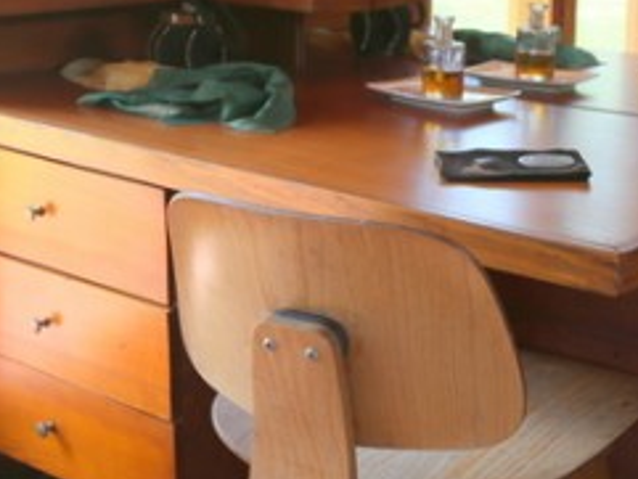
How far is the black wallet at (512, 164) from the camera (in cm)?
191.9
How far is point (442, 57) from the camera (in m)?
2.305
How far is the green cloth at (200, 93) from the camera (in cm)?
223.4
